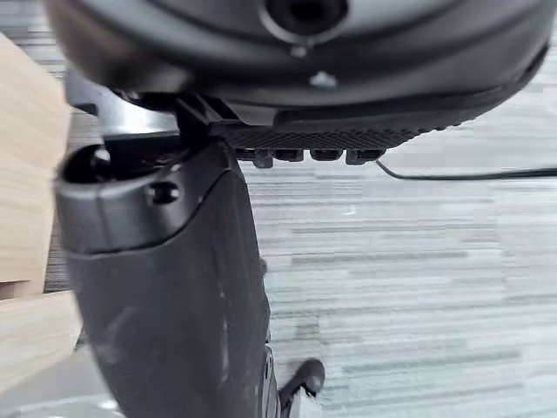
Prompt: If I'm looking through this camera, how far away is the carpet at column 436, row 261? Tell me briefly.
Response: It's 27.2 inches away.

Prompt: If I'm looking through this camera, how far away is pixel column 386, row 117? Tell me briefly.
Response: It's 2.4 inches away.

Prompt: If I'm looking through this camera, how far away is pixel column 228, row 150? Tell me briefly.
Response: It's 2.8 inches away.

Prompt: If I'm looking through this camera, how far away is pixel column 338, row 95? Tell me briefly.
Response: It's 2.1 inches away.

Prompt: If I'm looking through this camera, how far away is pixel column 338, row 377? Tell me briefly.
Response: It's 25.3 inches away.

